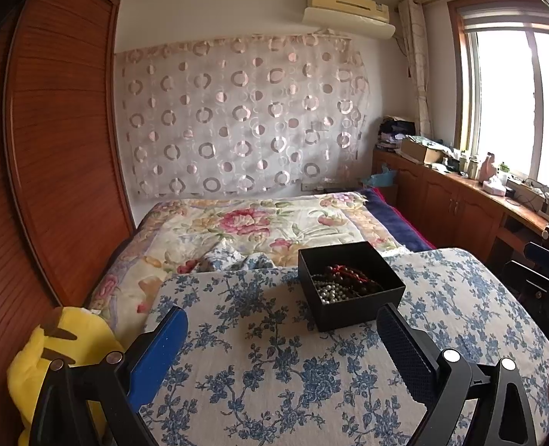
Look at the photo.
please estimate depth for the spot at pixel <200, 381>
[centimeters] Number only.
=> 22.6
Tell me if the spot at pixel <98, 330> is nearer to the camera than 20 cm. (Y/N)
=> N.
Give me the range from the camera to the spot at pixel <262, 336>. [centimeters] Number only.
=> 29.0
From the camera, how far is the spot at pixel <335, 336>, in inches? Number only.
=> 11.2
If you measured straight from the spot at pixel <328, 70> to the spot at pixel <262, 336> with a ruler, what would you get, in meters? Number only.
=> 2.204
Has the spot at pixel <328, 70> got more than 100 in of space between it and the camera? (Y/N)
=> N.
